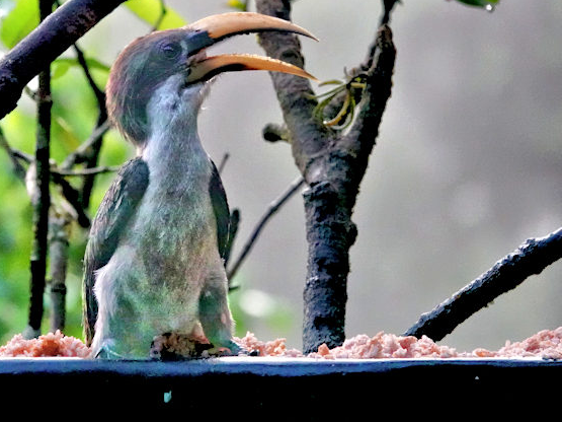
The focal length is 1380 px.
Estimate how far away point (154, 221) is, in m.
1.11
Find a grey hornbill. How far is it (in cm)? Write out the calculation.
Location: (165, 195)
Endpoints: (138, 356), (198, 21)
Apparent size = sqrt((198 - 138)^2 + (356 - 21)^2) = 340 px
Physical size: about 27.9 cm
Distance from the camera = focal length * physical size / apparent size = 1380 * 27.9 / 340 = 113.2 cm
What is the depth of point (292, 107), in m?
1.41
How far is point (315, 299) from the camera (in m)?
1.27
